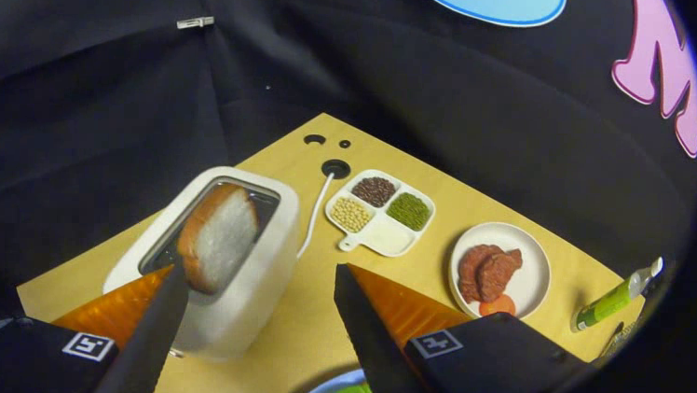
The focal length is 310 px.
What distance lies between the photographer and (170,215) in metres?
0.264

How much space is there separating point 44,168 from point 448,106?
920mm

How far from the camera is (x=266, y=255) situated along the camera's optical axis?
25.8cm

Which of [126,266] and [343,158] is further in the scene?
[343,158]

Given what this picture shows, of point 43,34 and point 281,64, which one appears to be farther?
point 281,64

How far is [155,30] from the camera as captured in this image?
527mm

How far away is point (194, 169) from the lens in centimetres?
86.8

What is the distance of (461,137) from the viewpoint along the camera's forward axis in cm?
59.1

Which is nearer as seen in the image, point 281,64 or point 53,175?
point 53,175

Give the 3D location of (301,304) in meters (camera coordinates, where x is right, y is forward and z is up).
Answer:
(-0.054, 0.387, -0.168)

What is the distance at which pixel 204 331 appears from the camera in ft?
0.635

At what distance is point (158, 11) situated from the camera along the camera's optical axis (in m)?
0.502

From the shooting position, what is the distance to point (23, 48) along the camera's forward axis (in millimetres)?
262

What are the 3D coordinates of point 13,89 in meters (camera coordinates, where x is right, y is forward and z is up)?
(-0.662, 0.290, 0.225)

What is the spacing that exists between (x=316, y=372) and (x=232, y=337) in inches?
6.14

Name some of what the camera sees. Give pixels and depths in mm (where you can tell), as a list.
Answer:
- white toaster (235,316): 214 mm
- green bottle (610,301)
- white plate (528,276)

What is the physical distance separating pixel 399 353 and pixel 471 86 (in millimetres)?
548

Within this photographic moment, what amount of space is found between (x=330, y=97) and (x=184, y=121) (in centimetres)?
43.1
